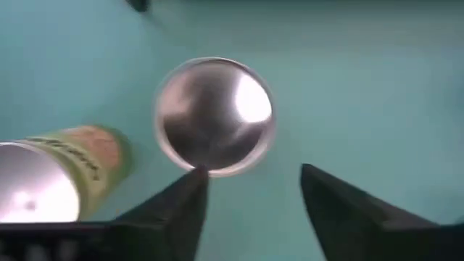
### How far does the TCP still need to travel forward to reach the level of the can at (x=65, y=166) (meters)?
0.024 m.

### Which way to the can at (x=65, y=166) from the tool tip, left or right?
Left.

